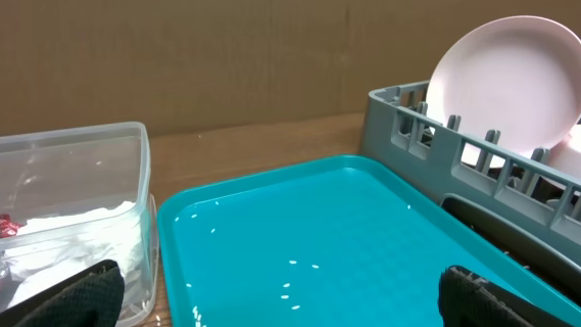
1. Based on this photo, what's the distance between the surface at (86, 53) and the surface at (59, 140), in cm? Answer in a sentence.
The vector from the surface at (86, 53) to the surface at (59, 140) has a length of 21.7 centimetres.
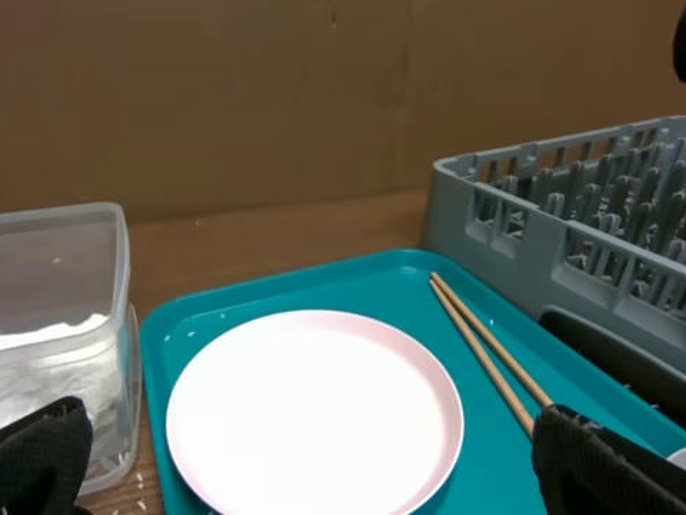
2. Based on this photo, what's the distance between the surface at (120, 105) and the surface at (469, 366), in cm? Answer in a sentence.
The vector from the surface at (120, 105) to the surface at (469, 366) has a length of 45.2 centimetres.
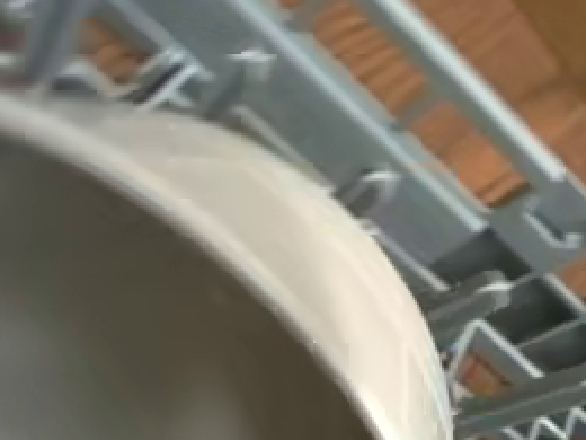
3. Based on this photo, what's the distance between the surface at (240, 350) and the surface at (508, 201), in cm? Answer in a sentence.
The vector from the surface at (240, 350) to the surface at (508, 201) has a length of 16.3 centimetres.
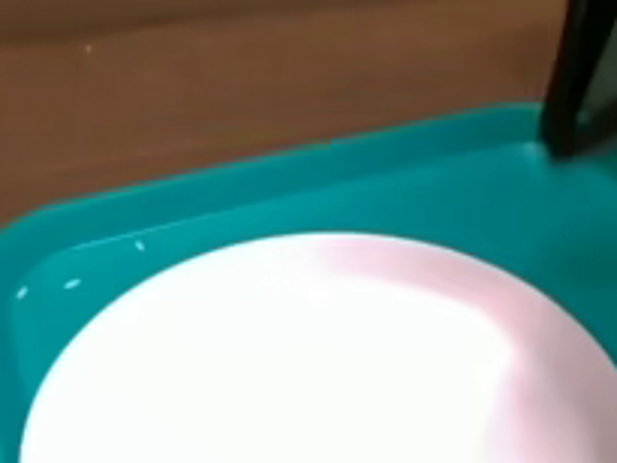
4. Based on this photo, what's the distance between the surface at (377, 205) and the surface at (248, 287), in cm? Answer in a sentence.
The vector from the surface at (377, 205) to the surface at (248, 287) has a length of 9.2 centimetres.
